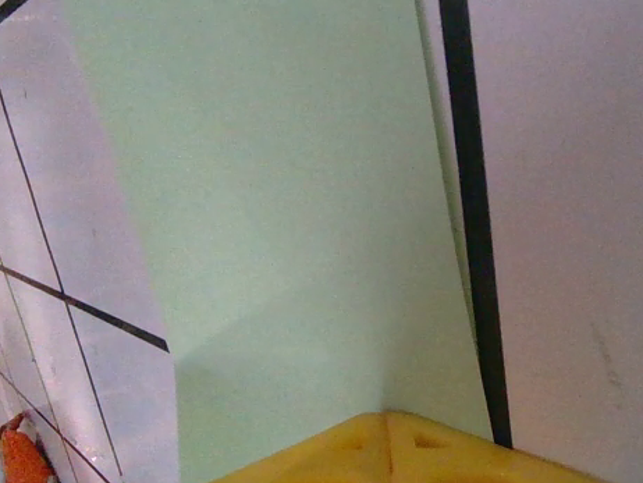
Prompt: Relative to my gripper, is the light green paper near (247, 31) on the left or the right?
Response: left

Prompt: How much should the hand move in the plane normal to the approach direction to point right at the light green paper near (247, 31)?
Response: 2.3 cm to the left and 6.3 cm up

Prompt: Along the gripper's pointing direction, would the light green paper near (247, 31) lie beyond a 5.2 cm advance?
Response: no

